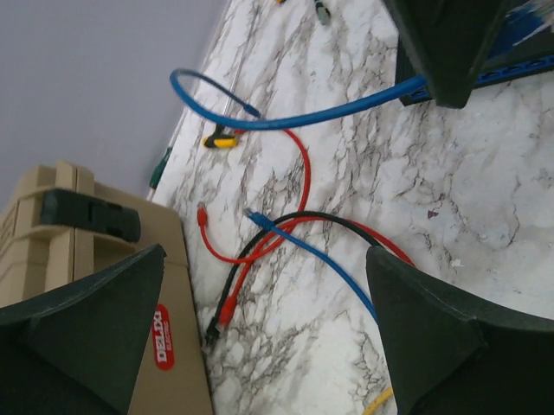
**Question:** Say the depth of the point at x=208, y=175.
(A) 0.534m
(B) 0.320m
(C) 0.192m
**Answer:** (A) 0.534m

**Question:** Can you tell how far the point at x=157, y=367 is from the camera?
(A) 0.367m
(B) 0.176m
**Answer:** (A) 0.367m

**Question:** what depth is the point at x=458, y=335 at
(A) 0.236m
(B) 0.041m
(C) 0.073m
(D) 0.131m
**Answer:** (C) 0.073m

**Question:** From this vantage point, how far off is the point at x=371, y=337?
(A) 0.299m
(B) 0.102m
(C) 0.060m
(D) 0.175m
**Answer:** (A) 0.299m

